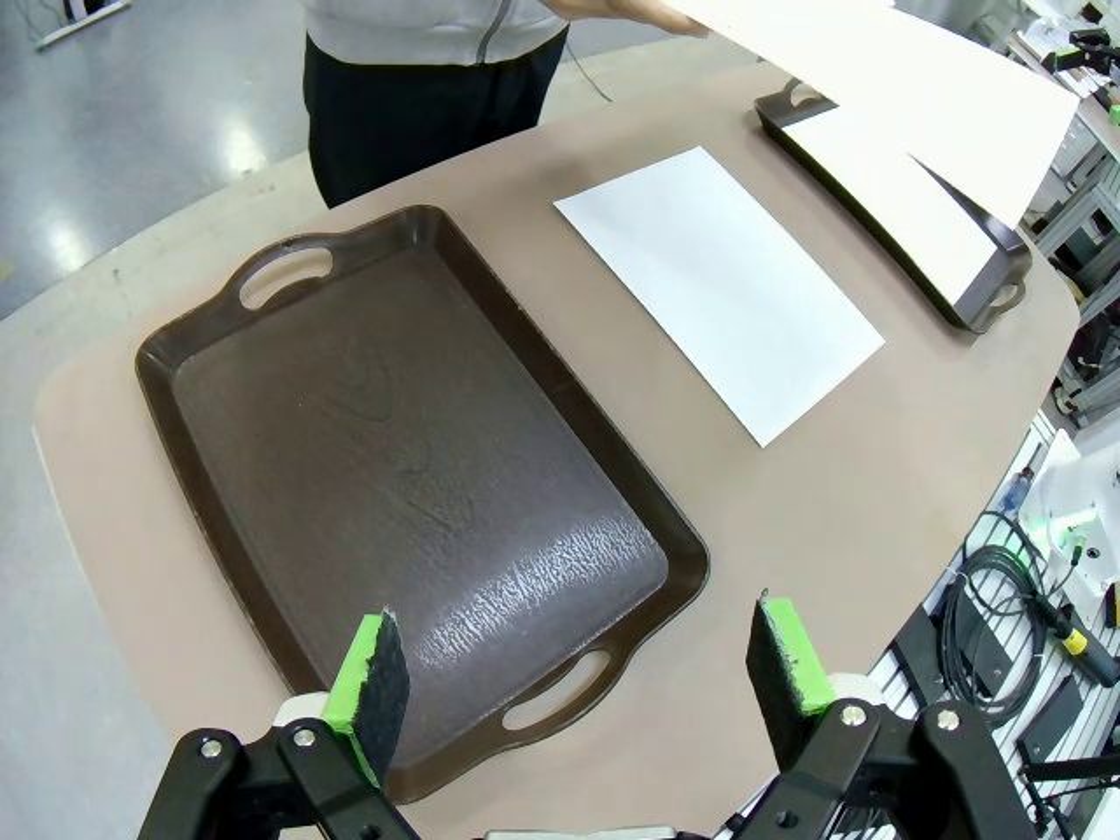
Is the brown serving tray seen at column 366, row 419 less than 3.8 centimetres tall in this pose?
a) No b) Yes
b) Yes
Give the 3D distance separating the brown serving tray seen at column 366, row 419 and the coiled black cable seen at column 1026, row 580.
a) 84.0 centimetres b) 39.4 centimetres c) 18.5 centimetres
a) 84.0 centimetres
